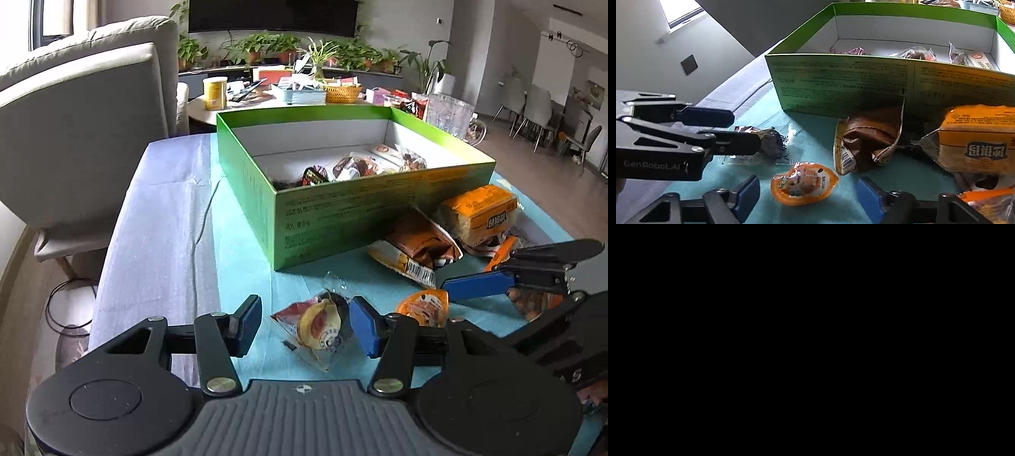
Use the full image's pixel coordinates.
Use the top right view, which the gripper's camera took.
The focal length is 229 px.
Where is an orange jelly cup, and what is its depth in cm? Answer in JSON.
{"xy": [803, 187], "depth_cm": 14.0}
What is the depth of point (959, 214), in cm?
6.9
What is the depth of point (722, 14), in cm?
78.0
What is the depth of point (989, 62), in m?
0.24
